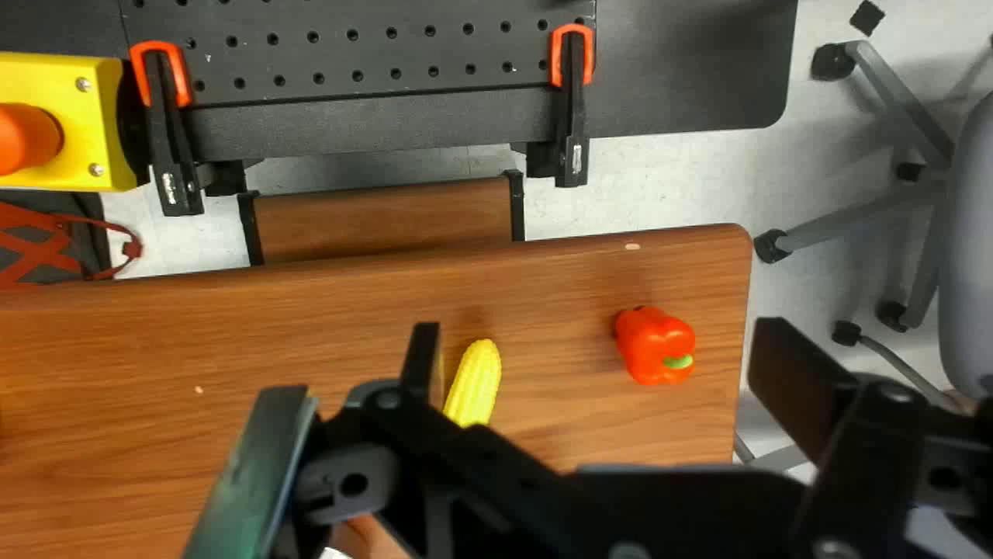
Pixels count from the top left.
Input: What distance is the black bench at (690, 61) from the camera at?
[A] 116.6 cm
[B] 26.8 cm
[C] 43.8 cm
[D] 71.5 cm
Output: [C]
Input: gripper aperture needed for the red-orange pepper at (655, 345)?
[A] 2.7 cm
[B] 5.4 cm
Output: [B]
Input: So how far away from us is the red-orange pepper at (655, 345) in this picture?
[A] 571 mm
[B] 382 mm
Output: [B]
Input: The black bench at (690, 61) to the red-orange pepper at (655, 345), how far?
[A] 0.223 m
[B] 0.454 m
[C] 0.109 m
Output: [A]
